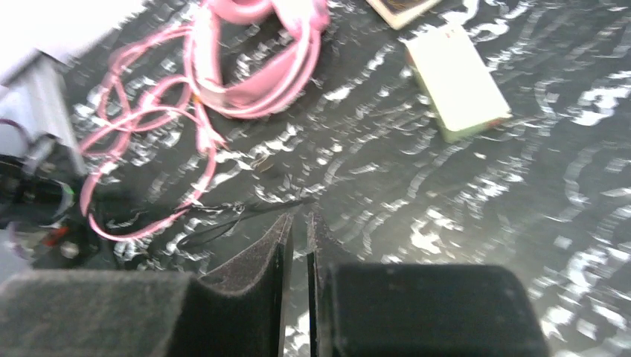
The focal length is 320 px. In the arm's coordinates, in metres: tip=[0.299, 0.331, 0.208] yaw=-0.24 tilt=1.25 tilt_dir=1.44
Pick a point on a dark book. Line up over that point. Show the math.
Dark book: at (397, 16)
Spot straight below the gripper: (368, 263)
Gap right in the picture ≈ 0.058 m
Gap up in the picture ≈ 0.276 m
Picture right, in the arm's axes = (cos(yaw), sin(yaw)) = (cos(-0.24), sin(-0.24)) = (0.971, -0.238)
Picture up, in the arm's axes = (-sin(yaw), cos(yaw)) = (0.238, 0.971)
Move = gap right × picture right + gap up × picture up = 0.058 × (0.971, -0.238) + 0.276 × (0.238, 0.971) = (0.122, 0.254) m
Target = tip + move = (0.299, 0.331) + (0.122, 0.254) = (0.421, 0.585) m
Distance to move = √(0.122² + 0.254²) = 0.282 m
Lined up to begin with (within 0.02 m)? 0.282 ≥ 0.02, so no
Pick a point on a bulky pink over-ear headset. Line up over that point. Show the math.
Bulky pink over-ear headset: at (257, 97)
Spot straight below the gripper: (368, 263)
Gap right in the picture ≈ -0.114 m
Gap up in the picture ≈ 0.197 m
Picture right, in the arm's axes = (cos(yaw), sin(yaw)) = (cos(-0.24), sin(-0.24)) = (0.971, -0.238)
Picture up, in the arm's axes = (-sin(yaw), cos(yaw)) = (0.238, 0.971)
Move = gap right × picture right + gap up × picture up = -0.114 × (0.971, -0.238) + 0.197 × (0.238, 0.971) = (-0.064, 0.218) m
Target = tip + move = (0.299, 0.331) + (-0.064, 0.218) = (0.235, 0.549) m
Distance to move = √((-0.064)² + 0.218²) = 0.227 m
Lined up to begin with (within 0.02 m)? 0.227 ≥ 0.02, so no
